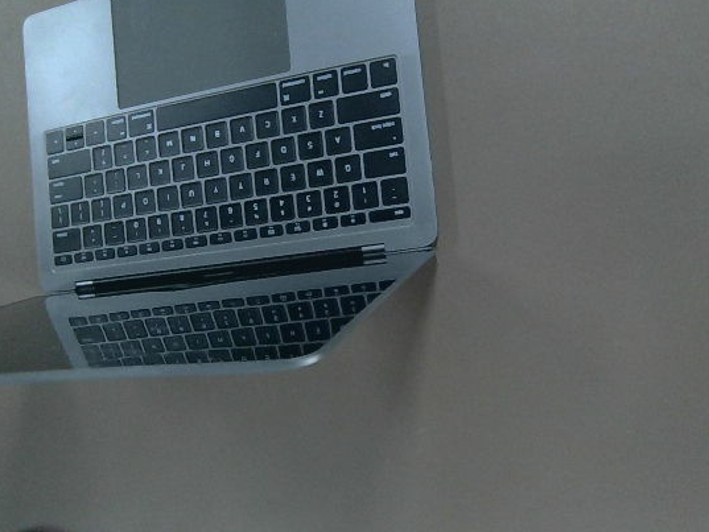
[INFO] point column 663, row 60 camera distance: 33.6 cm
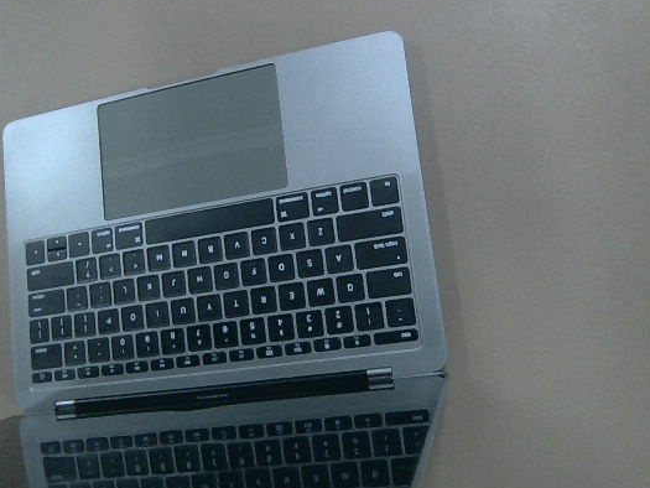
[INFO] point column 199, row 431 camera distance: 32.5 cm
